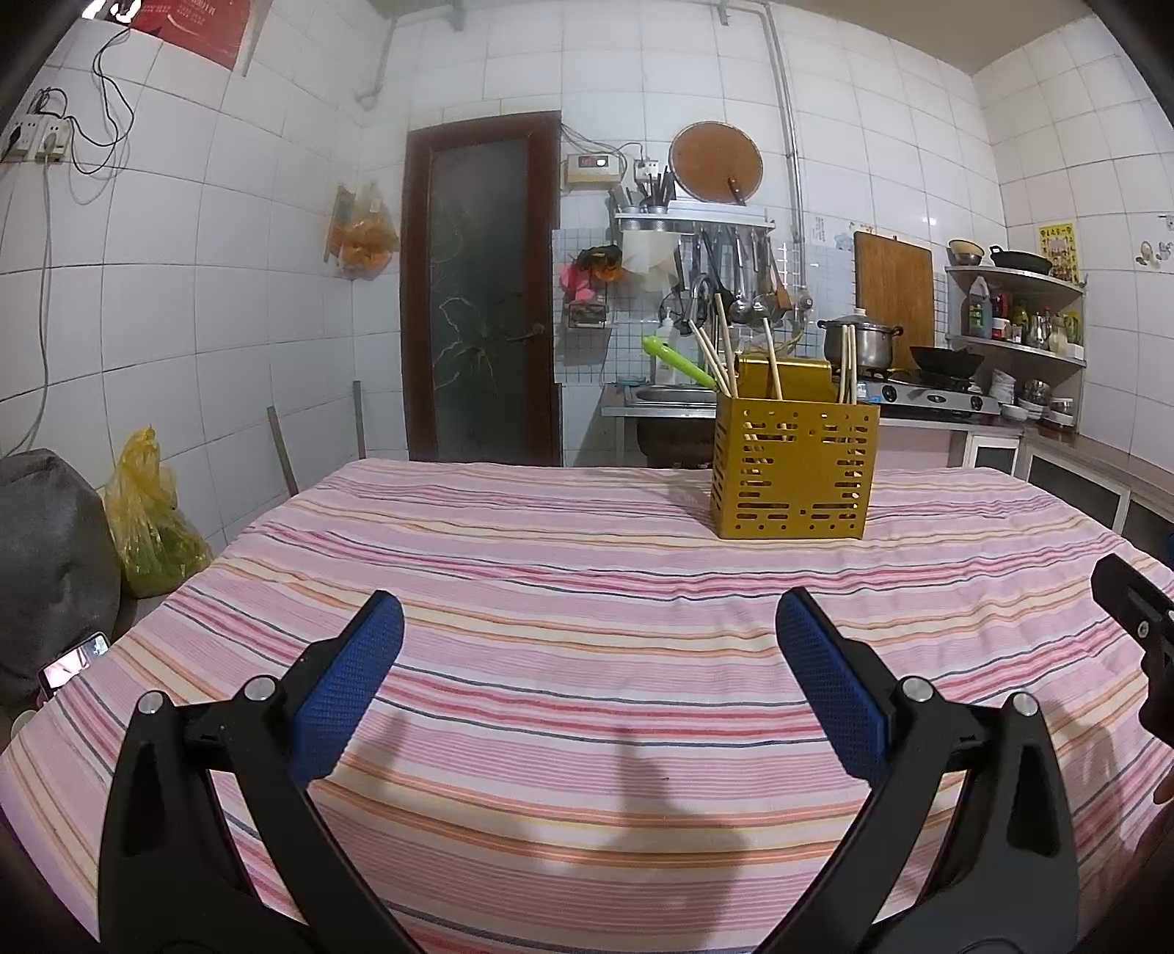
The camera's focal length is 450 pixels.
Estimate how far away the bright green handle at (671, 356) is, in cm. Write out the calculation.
Physical span ≈ 8.0 cm
Edge pixels: (642, 339), (715, 382)
Span in the image = sqrt((715 - 642)^2 + (382 - 339)^2) = 85 px
Distance = focal length * physical span / span in the image = 450 * 8.0 / 85 = 42.4 cm
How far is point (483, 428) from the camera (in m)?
1.78
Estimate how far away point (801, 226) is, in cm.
144.1
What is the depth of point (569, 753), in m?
0.18
